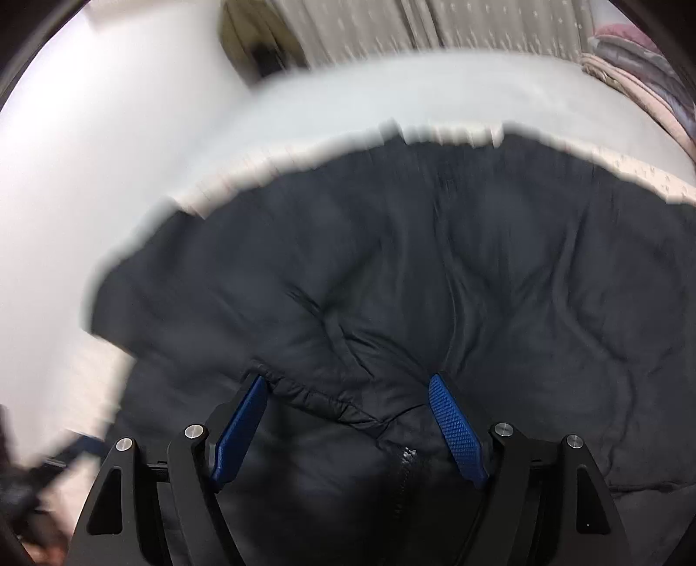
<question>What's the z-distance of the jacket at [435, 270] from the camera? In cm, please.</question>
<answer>13.0</answer>
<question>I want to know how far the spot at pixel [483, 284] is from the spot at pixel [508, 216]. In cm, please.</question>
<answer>4.7</answer>
